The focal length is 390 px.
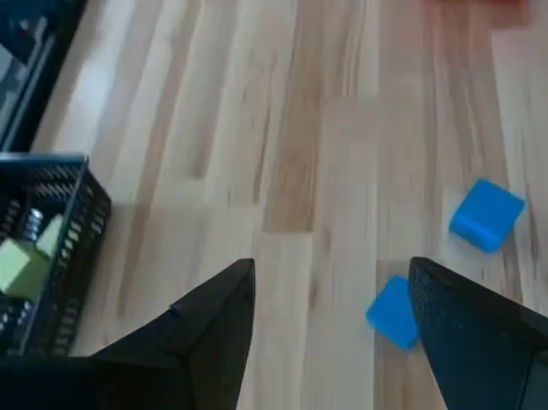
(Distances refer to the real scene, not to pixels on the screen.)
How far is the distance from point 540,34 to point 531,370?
0.331 metres

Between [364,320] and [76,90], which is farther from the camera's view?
[76,90]

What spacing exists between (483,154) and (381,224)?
89 mm

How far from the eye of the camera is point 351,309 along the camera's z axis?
249mm

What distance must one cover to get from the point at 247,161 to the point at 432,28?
0.193 metres

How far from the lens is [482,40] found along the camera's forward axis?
0.303 metres

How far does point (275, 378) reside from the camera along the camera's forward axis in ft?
0.805

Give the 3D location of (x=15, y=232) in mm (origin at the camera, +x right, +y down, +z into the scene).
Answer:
(-219, 24, 345)

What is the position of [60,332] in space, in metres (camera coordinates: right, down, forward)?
(-0.148, 0.089, 0.280)

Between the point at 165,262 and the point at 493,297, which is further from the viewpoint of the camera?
the point at 165,262

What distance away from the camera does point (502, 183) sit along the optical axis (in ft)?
0.833

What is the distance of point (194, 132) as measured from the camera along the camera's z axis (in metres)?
0.342

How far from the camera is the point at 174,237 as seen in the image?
306mm

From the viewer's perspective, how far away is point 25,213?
348 mm

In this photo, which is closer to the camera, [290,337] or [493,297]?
[493,297]

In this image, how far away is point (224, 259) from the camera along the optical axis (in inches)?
11.32

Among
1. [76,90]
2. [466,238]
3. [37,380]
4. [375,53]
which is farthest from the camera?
[76,90]

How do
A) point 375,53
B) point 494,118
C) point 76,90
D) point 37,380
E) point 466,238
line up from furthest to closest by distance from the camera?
1. point 76,90
2. point 375,53
3. point 494,118
4. point 466,238
5. point 37,380

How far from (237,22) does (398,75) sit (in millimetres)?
170

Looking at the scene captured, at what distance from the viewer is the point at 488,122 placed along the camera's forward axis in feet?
0.898

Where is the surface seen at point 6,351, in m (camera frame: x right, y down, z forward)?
(-0.200, 0.110, 0.303)

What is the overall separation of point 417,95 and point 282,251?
16.1cm

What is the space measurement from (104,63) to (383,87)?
283 millimetres
